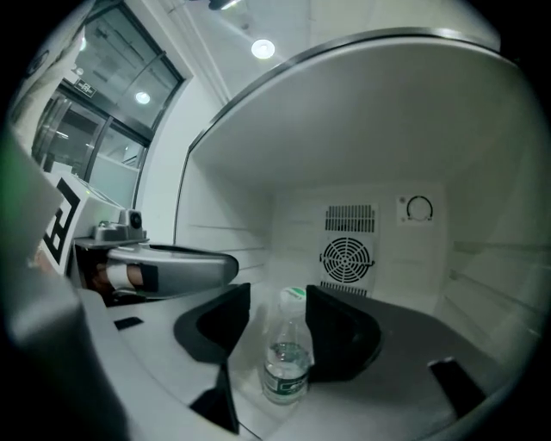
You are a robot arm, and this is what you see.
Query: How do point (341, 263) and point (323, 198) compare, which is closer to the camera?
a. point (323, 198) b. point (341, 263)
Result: b
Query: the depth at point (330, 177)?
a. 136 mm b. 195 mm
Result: b
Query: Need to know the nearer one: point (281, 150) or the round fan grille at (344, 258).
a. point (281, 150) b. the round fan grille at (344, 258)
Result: a
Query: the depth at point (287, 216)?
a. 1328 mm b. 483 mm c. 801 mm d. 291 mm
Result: d
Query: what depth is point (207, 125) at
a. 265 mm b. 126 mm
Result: b
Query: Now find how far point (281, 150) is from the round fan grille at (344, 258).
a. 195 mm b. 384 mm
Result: a
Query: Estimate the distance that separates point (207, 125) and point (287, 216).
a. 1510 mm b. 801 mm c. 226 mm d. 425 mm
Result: c
